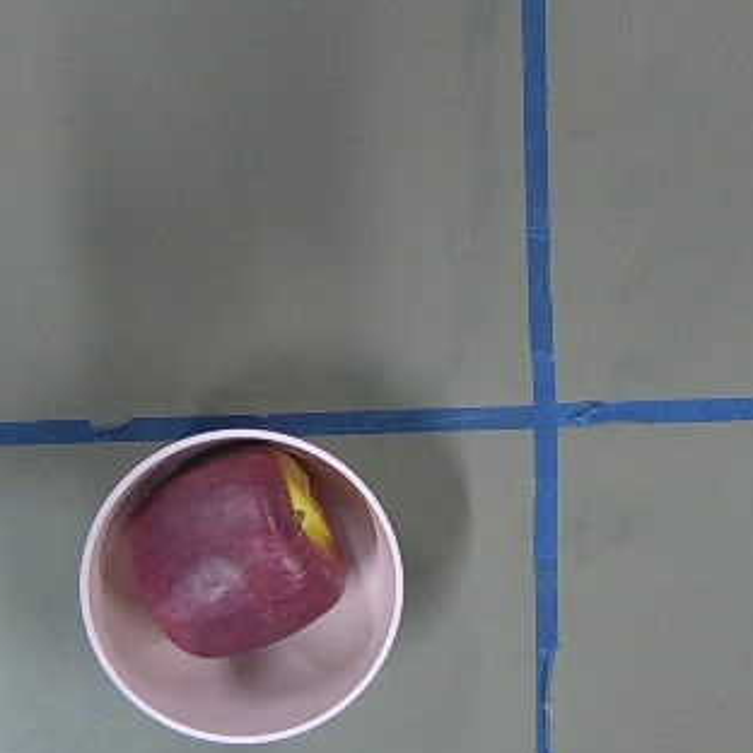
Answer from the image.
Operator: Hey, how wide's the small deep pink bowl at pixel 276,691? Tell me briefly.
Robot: Close to 119 mm.
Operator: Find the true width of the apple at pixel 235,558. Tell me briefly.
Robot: Best guess: 73 mm.
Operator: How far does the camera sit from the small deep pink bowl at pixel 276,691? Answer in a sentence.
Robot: That's 453 mm.
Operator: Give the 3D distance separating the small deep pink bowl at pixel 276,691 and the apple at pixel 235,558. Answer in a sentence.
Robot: I'd say 76 mm.
